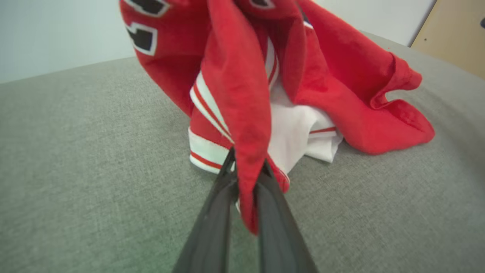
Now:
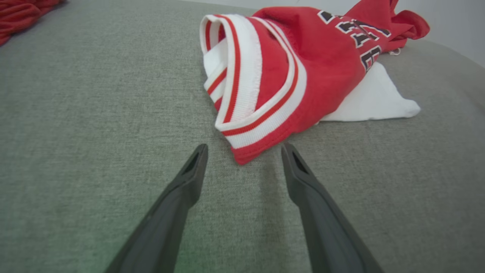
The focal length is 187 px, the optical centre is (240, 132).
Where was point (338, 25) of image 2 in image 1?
moved
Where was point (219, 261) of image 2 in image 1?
out of view
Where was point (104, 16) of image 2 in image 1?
out of view
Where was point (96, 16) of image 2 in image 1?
out of view
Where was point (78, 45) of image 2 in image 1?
out of view
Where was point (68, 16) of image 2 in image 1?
out of view
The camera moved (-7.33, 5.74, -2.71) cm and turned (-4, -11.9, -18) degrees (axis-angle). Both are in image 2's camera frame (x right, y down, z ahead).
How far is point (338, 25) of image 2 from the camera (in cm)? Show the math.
Match in image 1: it moved, so can't triangulate
Depth by eye ≈ 14.8 cm
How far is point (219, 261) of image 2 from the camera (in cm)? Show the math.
Match in image 1: out of view, so can't triangulate
Depth by eye ≈ 8.5 cm
